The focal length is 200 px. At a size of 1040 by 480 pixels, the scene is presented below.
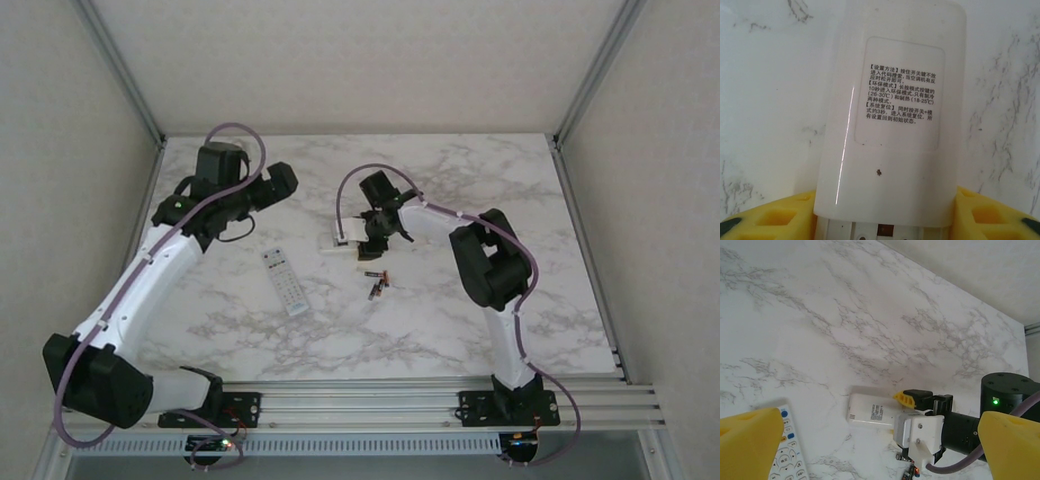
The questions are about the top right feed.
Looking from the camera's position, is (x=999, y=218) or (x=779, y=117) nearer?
(x=999, y=218)

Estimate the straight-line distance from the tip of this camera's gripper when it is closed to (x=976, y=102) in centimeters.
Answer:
7.5

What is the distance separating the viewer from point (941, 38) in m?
0.08

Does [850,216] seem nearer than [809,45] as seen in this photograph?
Yes

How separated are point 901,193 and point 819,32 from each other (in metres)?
0.08

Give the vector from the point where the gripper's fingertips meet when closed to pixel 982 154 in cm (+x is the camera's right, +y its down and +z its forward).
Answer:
(6.0, -1.7, 2.2)

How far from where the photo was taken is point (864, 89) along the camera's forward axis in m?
0.07

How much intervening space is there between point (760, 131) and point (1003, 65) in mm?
137

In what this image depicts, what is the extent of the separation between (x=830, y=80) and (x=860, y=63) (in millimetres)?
24

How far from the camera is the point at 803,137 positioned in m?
0.09

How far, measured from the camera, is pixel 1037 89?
12.5 cm

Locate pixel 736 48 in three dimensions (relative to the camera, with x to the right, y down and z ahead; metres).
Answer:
(-0.062, -0.032, 0.084)

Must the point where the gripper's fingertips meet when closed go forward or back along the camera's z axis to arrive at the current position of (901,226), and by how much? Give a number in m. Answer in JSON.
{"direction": "back", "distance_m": 0.020}

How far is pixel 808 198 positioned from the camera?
0.08 m

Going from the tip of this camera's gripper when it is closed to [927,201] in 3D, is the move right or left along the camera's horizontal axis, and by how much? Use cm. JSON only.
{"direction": "right", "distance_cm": 1.7}

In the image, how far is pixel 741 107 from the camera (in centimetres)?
8.5

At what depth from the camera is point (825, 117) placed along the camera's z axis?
0.09 meters

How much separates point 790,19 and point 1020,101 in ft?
0.45

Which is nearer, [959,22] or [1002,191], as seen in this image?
[959,22]

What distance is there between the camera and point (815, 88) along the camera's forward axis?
92 mm

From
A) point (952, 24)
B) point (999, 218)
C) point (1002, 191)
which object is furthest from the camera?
point (1002, 191)

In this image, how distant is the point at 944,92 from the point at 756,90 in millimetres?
82

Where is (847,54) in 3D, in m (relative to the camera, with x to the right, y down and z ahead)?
(-0.013, -0.027, 0.078)

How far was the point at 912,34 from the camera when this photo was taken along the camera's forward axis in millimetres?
80

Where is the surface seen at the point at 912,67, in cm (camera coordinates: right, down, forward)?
(1.3, -2.1, 7.8)

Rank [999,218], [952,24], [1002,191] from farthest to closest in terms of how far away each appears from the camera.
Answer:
[1002,191]
[952,24]
[999,218]

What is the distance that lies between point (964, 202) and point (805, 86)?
83 millimetres
